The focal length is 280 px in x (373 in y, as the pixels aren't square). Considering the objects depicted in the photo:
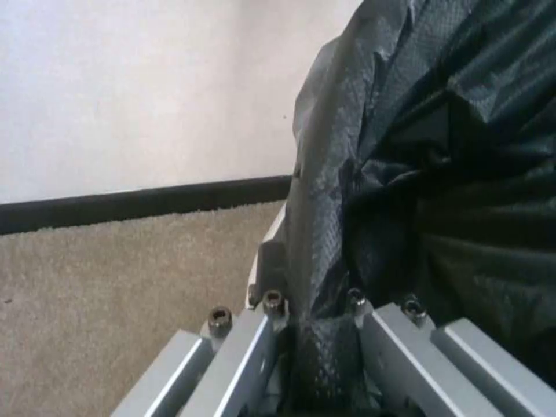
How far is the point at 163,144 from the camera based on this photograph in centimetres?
47.9

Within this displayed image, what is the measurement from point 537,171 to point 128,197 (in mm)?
561

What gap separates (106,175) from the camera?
48.7cm

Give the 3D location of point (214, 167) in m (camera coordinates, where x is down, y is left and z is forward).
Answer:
(-0.062, 0.120, 0.541)

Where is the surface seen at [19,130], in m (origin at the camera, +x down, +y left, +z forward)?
(-0.086, 0.367, 0.397)

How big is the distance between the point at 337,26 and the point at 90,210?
0.496m

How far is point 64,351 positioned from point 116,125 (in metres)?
0.272

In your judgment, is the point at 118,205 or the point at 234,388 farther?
the point at 118,205

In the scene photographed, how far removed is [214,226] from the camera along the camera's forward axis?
580mm

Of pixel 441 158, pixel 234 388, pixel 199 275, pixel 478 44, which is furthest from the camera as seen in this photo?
pixel 199 275

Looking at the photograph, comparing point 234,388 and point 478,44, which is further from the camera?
point 478,44

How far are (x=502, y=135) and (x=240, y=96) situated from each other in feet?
1.254

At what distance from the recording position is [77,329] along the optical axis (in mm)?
445

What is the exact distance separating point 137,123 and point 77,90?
8.2 cm

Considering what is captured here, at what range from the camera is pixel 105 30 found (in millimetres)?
352

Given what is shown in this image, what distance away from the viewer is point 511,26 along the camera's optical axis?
128 mm

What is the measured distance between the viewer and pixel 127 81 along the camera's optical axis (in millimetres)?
399

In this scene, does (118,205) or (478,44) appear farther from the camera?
(118,205)

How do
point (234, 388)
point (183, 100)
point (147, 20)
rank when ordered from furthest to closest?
point (183, 100) → point (147, 20) → point (234, 388)

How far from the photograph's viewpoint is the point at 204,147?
506 mm

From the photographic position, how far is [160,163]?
1.645 ft

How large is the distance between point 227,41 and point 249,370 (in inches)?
15.57

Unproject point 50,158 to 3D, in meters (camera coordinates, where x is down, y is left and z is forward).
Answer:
(-0.062, 0.356, 0.438)
